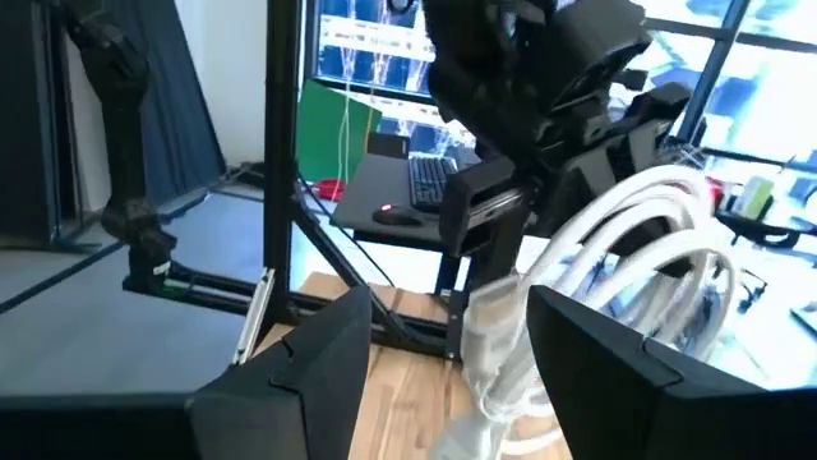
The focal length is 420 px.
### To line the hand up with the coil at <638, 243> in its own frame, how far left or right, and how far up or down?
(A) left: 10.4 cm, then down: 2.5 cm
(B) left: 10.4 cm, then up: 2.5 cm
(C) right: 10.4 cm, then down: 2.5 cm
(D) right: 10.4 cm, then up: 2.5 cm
C

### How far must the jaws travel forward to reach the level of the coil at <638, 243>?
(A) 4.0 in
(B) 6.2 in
A

